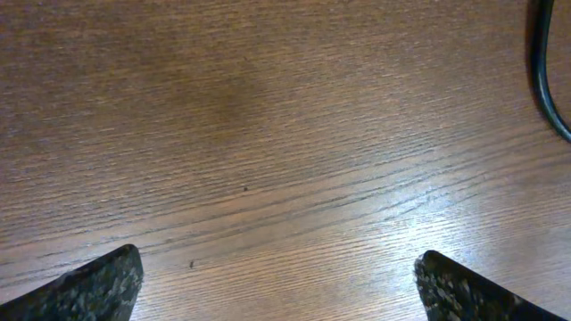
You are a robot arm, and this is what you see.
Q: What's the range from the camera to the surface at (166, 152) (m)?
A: 0.138 m
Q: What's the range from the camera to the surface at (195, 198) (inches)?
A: 5.7 in
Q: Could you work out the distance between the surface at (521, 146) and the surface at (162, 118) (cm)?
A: 19.8 cm
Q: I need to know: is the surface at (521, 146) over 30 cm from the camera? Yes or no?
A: No
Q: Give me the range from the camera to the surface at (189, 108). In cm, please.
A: 13.5 cm
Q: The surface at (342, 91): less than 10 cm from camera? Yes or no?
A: No
